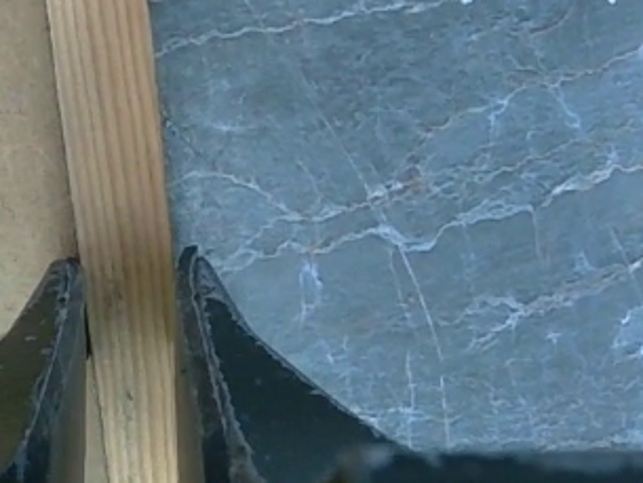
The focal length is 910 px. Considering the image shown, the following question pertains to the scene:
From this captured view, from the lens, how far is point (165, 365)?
9.7cm

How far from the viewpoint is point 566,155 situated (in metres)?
0.182

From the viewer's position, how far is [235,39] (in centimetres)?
15.5

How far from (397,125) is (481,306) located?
0.041m

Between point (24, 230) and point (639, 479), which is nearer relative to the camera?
point (639, 479)

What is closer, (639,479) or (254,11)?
(639,479)

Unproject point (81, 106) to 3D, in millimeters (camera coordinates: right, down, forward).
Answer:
(-38, -21, 140)

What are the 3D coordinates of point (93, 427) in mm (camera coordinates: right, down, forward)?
(-20, 16, 80)

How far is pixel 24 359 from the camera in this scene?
9.6cm

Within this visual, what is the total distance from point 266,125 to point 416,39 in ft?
0.100

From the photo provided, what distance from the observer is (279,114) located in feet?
0.531

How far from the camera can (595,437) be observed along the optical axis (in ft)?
0.676

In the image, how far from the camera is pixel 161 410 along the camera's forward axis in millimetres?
85

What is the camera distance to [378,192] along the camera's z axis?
6.80 inches

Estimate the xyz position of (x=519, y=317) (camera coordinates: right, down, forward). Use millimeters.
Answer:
(37, 14, 191)

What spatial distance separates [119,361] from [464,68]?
9.7 cm

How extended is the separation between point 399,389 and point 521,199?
0.044 metres

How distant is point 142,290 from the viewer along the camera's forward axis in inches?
4.87

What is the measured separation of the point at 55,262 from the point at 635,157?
0.111 m

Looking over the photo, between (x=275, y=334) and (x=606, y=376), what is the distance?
71mm
